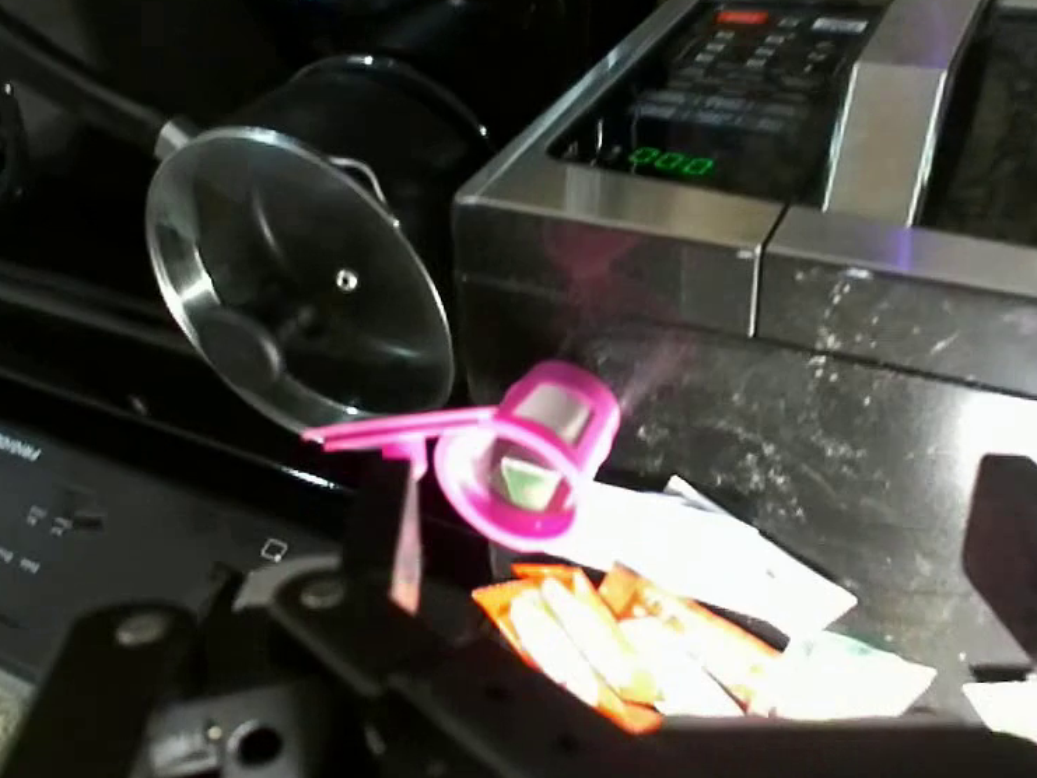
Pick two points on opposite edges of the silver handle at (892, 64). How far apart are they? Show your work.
Physical span ≈ 2.5 cm
Endpoints: (861, 54), (948, 84)
Span in pixels = sqrt((948 - 861)^2 + (84 - 54)^2) = 92 px
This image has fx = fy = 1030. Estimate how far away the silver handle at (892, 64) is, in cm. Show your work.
Distance from the camera = focal length * physical span / span in pixels = 1030 * 2.5 / 92 = 28.0 cm
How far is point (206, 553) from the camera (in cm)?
62.2
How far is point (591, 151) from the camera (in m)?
0.337
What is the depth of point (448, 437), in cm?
30.7
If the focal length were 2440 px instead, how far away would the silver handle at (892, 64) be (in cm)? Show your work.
Distance from the camera = focal length * physical span / span in pixels = 2440 * 2.5 / 92 = 66.3 cm
